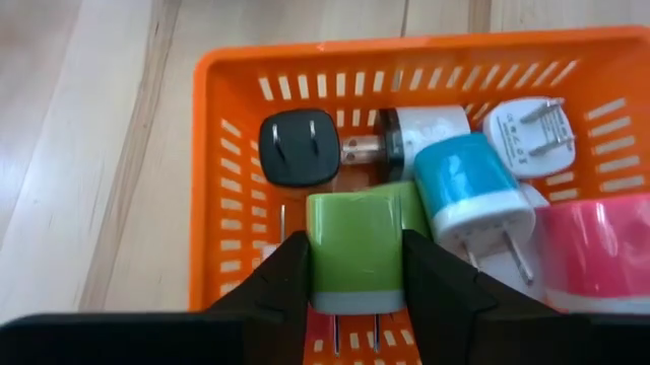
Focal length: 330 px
[INFO] object width the green charger located at column 354, row 243: 0.024 metres
[INFO] the green charger located at column 354, row 243 distance to camera: 0.086 metres
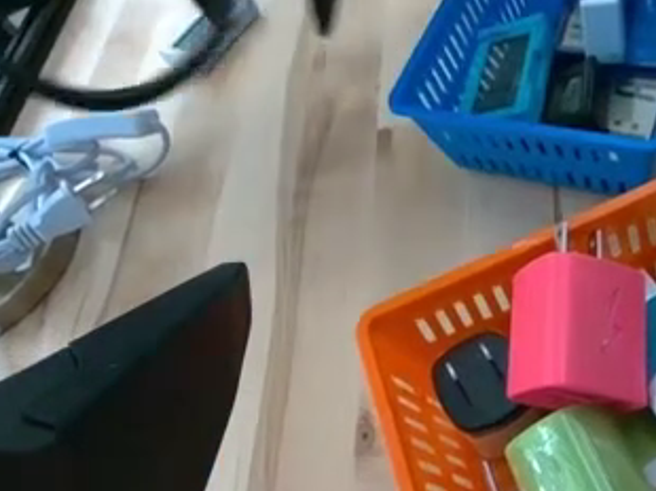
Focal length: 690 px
[INFO] object width the pink-red cube located at column 576, row 335: 0.037 metres
[INFO] the teal block located at column 506, row 75 distance to camera: 0.305 metres
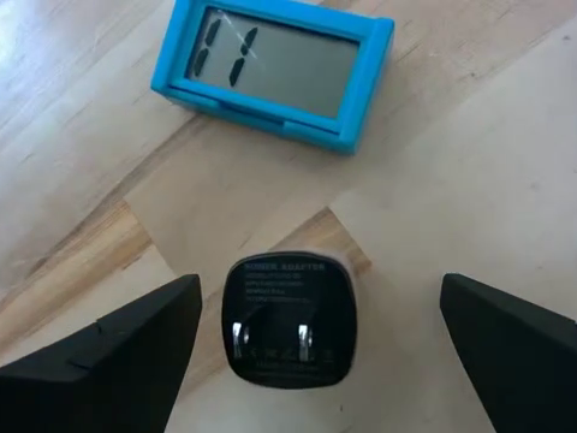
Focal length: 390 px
[INFO] object width the black power adapter located at column 291, row 318: 0.029 metres
[INFO] the black power adapter located at column 291, row 318 distance to camera: 0.082 metres
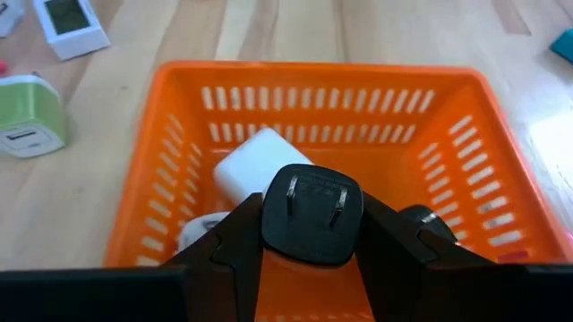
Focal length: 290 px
[INFO] object width the black plug adapter located at column 312, row 213: 0.029 metres
[INFO] the white adapter located at column 255, row 165 distance to camera: 0.134 metres
